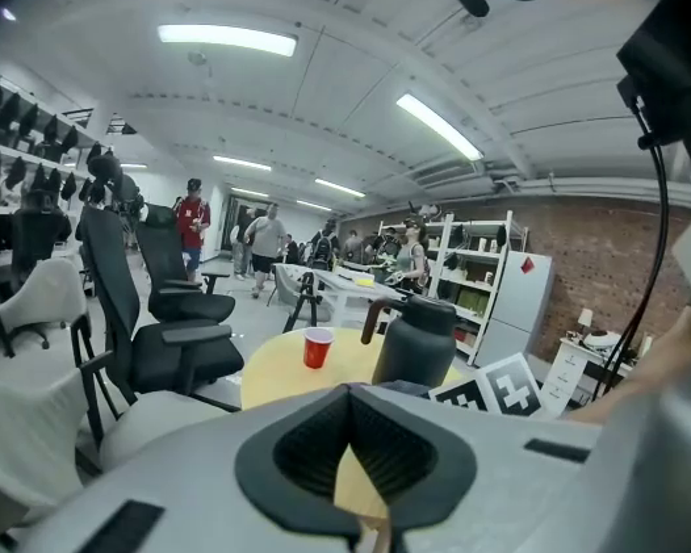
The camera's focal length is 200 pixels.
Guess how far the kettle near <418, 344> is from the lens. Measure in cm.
Approximately 30.3 cm.
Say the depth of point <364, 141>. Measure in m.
Approximately 3.063 m.
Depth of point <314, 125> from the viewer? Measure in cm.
Depth: 282.3 cm.
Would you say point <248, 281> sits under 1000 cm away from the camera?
Yes.
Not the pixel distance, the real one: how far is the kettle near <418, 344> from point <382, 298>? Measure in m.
It comes to 0.117 m.
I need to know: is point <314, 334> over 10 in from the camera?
Yes.
